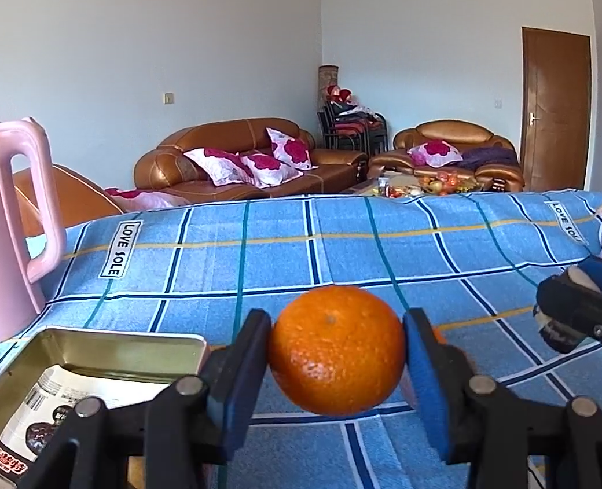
The depth of the surface at (144, 255) is 39 centimeters.
The depth of the surface at (307, 183) is 269 centimeters.
For the surface at (259, 95) versus the surface at (587, 217), closer to the camera is the surface at (587, 217).
The estimated depth of the surface at (71, 246) from the camera is 40 centimeters.
The depth of the surface at (301, 124) is 403 centimeters.
distance from the surface at (301, 124) to the surface at (307, 183) is roughly 165 centimeters
Seen from the camera, the surface at (541, 82) lies at a depth of 306 centimeters.
